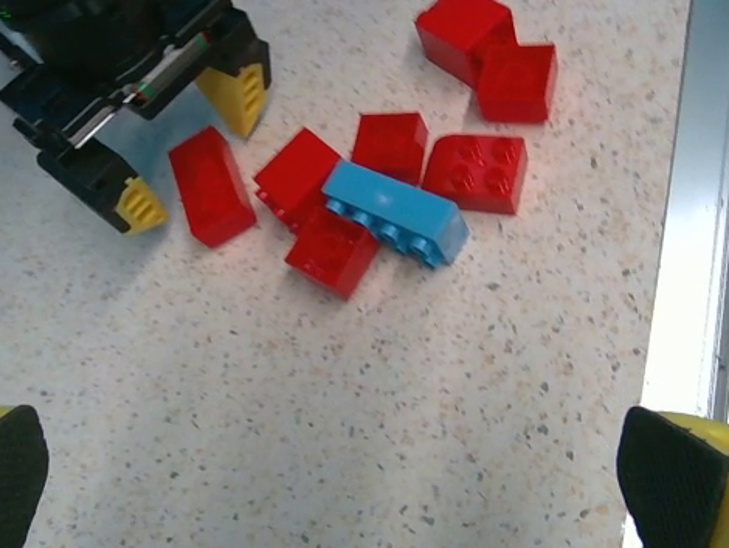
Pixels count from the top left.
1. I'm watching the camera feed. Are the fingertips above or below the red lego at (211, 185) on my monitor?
below
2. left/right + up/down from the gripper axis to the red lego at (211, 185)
left 0.066 metres, then down 0.060 metres
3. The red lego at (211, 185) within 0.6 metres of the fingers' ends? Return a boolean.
true
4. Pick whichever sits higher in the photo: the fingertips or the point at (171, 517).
the fingertips
